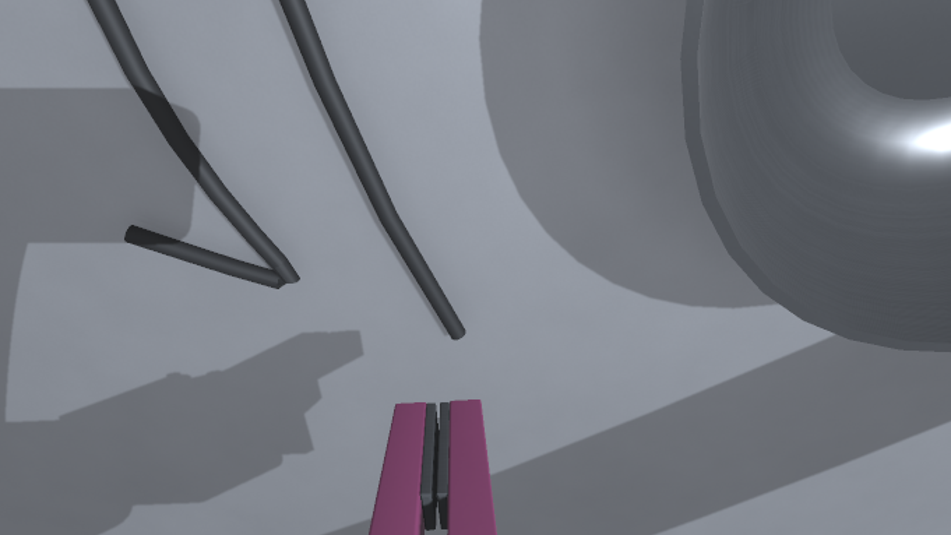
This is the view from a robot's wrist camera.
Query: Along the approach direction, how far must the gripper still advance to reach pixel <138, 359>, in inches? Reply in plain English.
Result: Looking down the gripper's axis, the fingertips are behind pixel <138, 359> by 2.7 inches.
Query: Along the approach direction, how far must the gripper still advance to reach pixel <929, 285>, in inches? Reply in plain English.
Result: Looking down the gripper's axis, the fingertips are behind pixel <929, 285> by 1.0 inches.
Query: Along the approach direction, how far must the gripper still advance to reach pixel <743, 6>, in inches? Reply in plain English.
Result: Looking down the gripper's axis, the fingertips are behind pixel <743, 6> by 1.6 inches.
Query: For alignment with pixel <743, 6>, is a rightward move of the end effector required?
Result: Yes
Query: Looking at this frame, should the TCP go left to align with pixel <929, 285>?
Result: No
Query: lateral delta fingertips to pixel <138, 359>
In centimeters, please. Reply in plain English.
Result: The side-to-side move that centers the gripper on pixel <138, 359> is 12.0 centimeters to the left.
